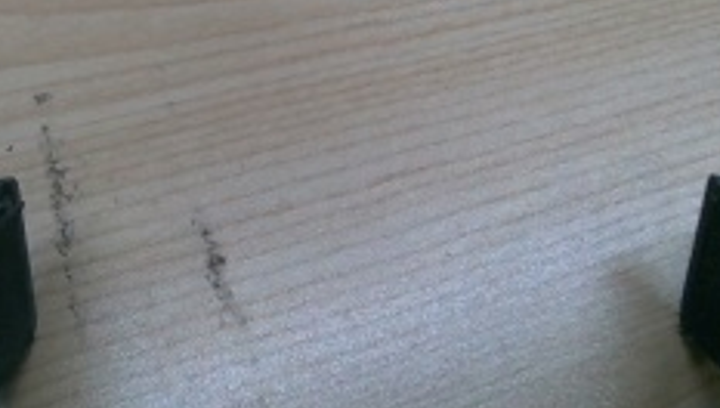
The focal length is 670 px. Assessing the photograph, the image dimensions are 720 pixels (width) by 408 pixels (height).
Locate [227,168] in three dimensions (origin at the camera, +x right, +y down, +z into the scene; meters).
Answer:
(-0.022, -0.006, 0.107)

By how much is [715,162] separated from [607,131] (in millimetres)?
18

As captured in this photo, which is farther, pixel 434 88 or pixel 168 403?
pixel 434 88

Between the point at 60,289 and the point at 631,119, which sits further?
the point at 631,119

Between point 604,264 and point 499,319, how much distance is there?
19 mm

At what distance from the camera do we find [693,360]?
0.344 ft

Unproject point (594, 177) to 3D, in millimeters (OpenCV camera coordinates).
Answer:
(38, -5, 114)

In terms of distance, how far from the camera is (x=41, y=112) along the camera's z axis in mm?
106

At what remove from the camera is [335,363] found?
0.098 m

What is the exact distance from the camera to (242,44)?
115 millimetres

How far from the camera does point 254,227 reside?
104mm

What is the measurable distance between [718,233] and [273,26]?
7.5 cm

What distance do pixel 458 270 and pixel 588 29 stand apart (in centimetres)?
5.3

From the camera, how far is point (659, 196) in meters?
0.114

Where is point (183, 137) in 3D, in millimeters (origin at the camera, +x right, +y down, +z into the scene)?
(-29, -11, 108)

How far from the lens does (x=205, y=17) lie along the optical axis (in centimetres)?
11.7

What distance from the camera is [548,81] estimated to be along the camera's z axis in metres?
0.120

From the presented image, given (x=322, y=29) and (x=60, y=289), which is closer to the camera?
(x=60, y=289)

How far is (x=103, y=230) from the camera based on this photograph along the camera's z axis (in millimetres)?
101

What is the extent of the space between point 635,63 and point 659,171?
2.1 cm

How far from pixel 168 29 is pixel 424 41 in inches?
1.81
